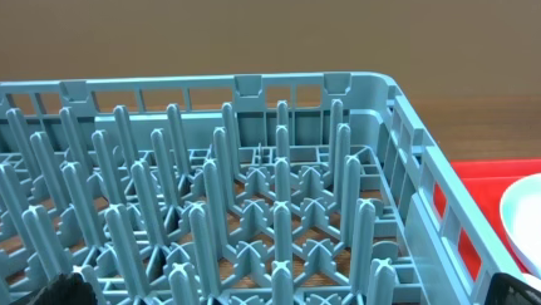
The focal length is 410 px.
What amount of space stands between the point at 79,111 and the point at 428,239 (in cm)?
38.3

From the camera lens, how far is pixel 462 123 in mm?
535

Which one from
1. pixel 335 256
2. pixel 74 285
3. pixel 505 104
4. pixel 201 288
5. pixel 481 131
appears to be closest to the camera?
pixel 74 285

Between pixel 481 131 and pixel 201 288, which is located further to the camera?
pixel 481 131

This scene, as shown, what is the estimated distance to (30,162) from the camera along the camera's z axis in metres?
0.437

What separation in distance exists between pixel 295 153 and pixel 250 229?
131 millimetres

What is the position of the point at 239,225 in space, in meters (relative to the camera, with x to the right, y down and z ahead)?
(-0.028, 0.065, 0.368)

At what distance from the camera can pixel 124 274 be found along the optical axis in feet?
0.911

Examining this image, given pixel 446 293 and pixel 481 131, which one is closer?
pixel 446 293

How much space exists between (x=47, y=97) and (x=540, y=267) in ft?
1.687

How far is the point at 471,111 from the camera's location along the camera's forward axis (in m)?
0.564

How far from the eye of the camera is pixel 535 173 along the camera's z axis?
0.417m

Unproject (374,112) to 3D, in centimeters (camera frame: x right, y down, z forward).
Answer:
(11.2, -4.3, 43.2)

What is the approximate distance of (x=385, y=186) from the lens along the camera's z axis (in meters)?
0.388

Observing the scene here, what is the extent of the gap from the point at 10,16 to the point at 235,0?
0.311 metres

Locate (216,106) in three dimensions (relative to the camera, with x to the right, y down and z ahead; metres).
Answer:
(-0.060, -0.053, 0.466)

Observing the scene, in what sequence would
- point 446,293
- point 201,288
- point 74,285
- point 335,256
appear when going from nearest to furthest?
point 74,285 < point 446,293 < point 201,288 < point 335,256

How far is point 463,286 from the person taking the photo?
22.7 centimetres

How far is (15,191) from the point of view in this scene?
316mm

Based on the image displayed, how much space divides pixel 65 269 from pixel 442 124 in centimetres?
46.1

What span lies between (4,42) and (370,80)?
517 millimetres

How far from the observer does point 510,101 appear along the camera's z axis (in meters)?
0.588
